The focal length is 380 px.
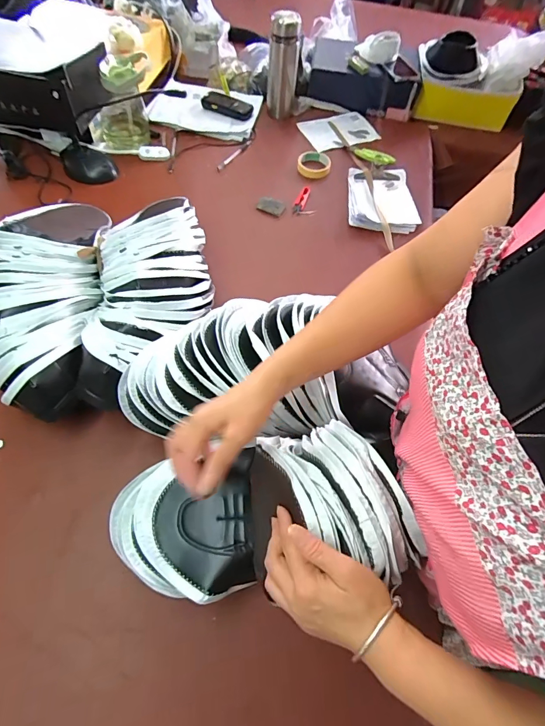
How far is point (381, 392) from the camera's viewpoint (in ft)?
1.79

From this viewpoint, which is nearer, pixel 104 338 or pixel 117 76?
pixel 104 338

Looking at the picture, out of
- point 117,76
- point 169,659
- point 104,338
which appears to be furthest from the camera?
point 117,76

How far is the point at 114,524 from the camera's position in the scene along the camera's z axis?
0.50 meters

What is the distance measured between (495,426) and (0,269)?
70.4 cm

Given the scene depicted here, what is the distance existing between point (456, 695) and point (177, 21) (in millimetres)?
1569

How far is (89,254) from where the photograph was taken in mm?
655

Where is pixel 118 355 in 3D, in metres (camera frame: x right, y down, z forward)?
(-0.228, -0.011, 0.552)

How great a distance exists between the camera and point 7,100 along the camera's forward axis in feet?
2.87

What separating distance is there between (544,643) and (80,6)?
1618 millimetres

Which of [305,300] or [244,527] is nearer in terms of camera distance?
[244,527]

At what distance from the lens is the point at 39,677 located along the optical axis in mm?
442

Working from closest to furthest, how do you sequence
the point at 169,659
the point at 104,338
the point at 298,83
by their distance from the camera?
the point at 169,659, the point at 104,338, the point at 298,83

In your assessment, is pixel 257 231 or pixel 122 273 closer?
pixel 122 273

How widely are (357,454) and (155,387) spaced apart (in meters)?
0.30

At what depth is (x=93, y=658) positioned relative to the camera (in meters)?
0.45

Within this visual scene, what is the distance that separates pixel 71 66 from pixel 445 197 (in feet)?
3.35

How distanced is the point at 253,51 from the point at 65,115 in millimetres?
609

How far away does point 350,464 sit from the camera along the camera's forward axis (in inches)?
15.51

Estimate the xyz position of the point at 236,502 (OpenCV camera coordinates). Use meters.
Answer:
(-0.047, 0.182, 0.481)

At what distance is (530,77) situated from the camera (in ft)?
3.59

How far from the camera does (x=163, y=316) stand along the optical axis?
1.977 feet

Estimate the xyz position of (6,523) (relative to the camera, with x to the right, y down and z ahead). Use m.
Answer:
(-0.409, 0.247, 0.560)
